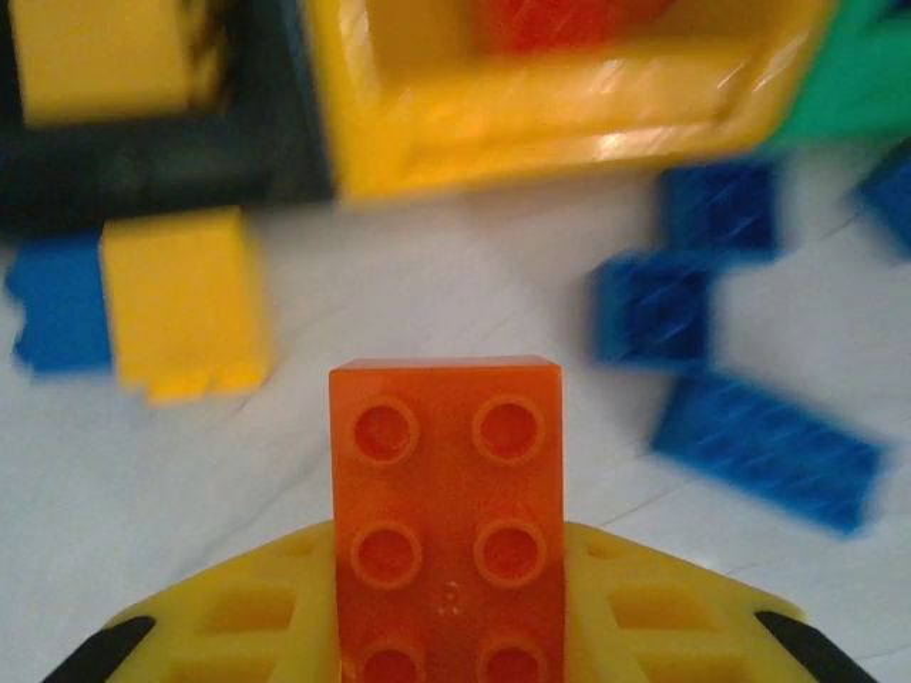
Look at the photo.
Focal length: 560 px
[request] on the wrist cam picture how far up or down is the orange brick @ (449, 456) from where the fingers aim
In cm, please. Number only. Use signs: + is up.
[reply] +2.7
